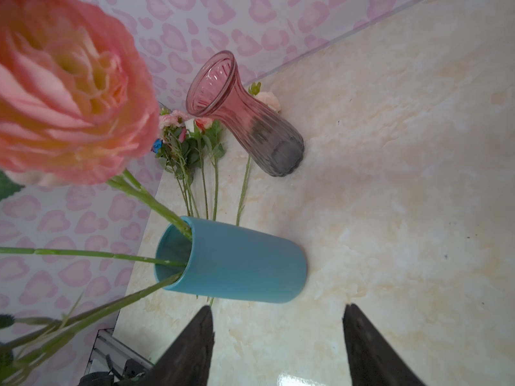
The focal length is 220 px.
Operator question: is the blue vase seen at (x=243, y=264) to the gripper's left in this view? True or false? True.
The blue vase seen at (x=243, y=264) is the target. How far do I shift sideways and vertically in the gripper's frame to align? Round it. Left: 0.04 metres, down: 0.09 metres.
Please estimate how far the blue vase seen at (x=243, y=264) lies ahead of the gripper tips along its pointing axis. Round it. 0.13 metres.
